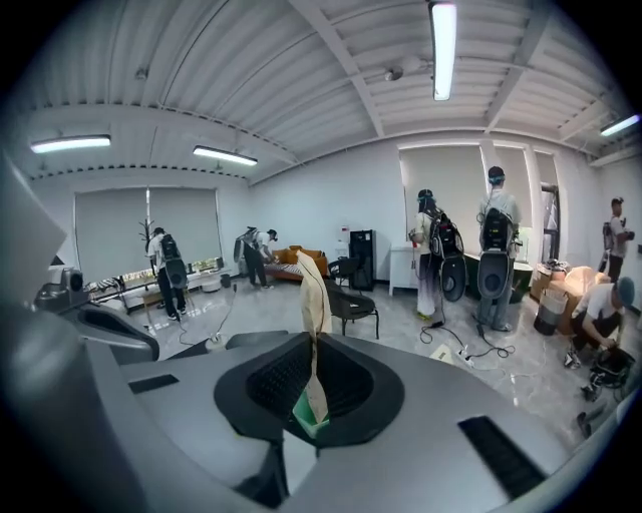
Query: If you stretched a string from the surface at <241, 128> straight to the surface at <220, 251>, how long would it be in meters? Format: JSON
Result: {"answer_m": 2.99}
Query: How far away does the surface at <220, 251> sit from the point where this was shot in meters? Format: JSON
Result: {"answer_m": 3.64}
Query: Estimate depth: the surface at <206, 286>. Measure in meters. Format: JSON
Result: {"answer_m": 2.82}
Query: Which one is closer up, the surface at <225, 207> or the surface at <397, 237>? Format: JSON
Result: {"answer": "surface at <397, 237>"}
